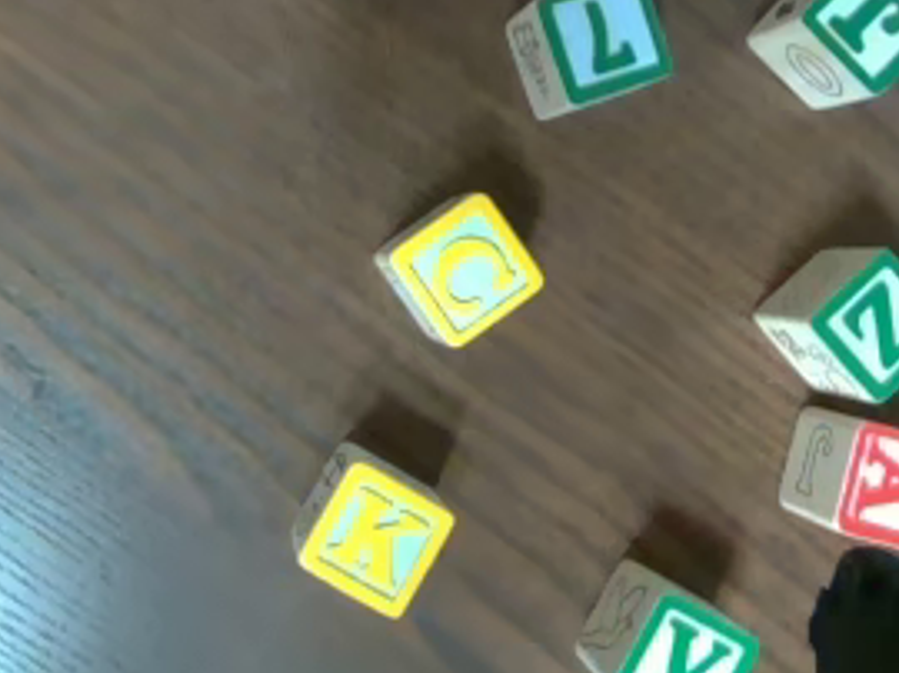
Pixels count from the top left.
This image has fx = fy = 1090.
<question>How wide must the gripper open to fit around the yellow-faced cube at (461, 268)?</question>
<answer>33 millimetres</answer>
<question>Camera distance of the light-wood cube at (854, 24)?</question>
<answer>285 millimetres</answer>
